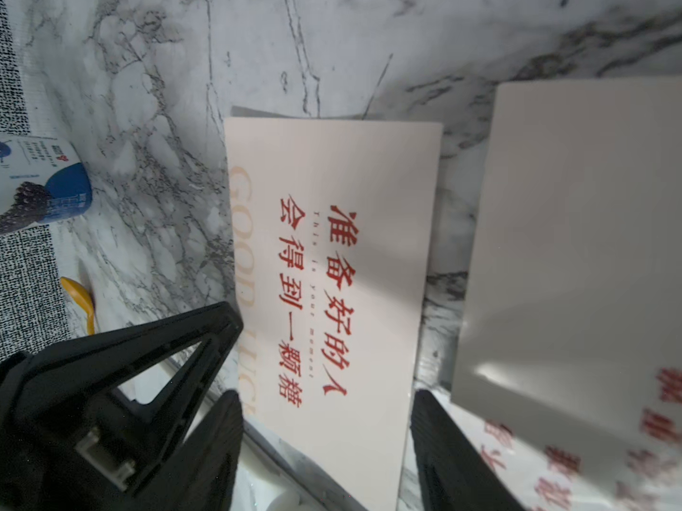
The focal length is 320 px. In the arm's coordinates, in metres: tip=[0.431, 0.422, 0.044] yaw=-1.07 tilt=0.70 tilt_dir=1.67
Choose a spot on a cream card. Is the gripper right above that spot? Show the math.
Cream card: pixel (332, 184)
Going straight down, the gripper lands at: (377, 365)
Error right in the image ~ -0.021 m
Error up in the image ~ 0.060 m
Image right, in the arm's axes = (cos(yaw), sin(yaw)) = (cos(-1.07), sin(-1.07)) = (0.480, -0.877)
Image up, in the arm's axes = (-sin(yaw), cos(yaw)) = (0.877, 0.480)
Move = error right * image right + error up * image up = -0.021 * (0.480, -0.877) + 0.060 * (0.877, 0.480) = (0.043, 0.047) m
New position = tip + move = (0.431, 0.422) + (0.043, 0.047) = (0.474, 0.469) m
Distance to move = sqrt(0.043**2 + 0.047**2) = 0.064 m
Lined up (within 0.02 m)? 0.064 >= 0.02, so no
